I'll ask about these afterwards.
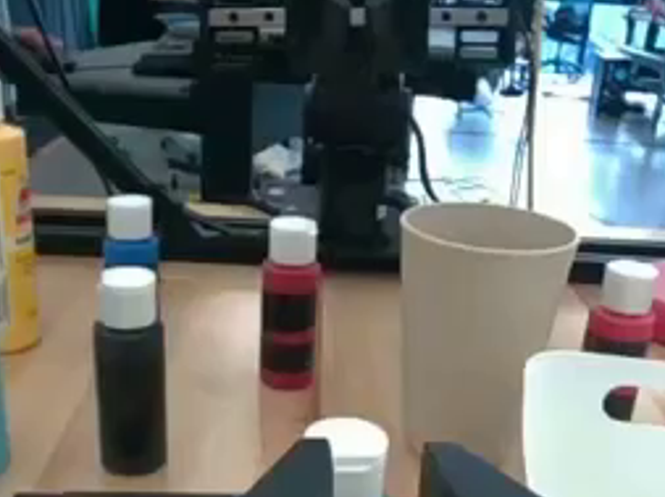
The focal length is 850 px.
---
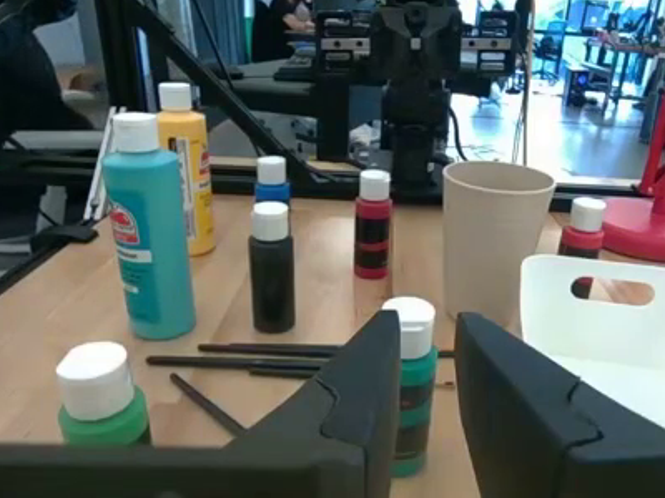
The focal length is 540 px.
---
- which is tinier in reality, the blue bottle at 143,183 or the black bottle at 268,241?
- The black bottle.
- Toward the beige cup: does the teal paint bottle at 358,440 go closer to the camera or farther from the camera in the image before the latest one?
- Farther.
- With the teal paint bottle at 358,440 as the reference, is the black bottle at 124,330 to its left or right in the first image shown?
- Left.
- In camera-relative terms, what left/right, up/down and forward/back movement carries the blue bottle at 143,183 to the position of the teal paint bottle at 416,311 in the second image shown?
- Right by 6.8 inches, down by 3.0 inches, back by 3.0 inches.
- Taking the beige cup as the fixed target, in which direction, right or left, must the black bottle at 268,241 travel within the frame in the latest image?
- Right.
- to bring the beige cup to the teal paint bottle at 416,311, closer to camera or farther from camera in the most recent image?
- Closer.
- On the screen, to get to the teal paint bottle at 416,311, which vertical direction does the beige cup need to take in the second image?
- Down.
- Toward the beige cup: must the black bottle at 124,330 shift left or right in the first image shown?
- Right.
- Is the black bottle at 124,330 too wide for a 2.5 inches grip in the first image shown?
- No.
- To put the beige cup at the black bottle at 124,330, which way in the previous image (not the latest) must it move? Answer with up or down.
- Down.
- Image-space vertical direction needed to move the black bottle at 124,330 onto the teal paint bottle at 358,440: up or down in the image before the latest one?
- Down.
